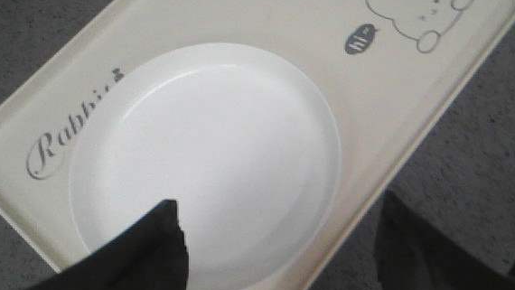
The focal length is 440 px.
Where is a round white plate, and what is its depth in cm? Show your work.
Location: (221, 128)
Opposite edges: (95, 110), (323, 221)
Size in pixels = √((323 − 95)² + (221 − 110)²) = 254 px
True size ≈ 17.8 cm
Depth = focal length × true size / size in pixels = 440 × 17.8 / 254 = 30.8 cm
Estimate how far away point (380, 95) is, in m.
0.322
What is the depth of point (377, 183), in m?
0.298
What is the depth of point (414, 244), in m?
0.095
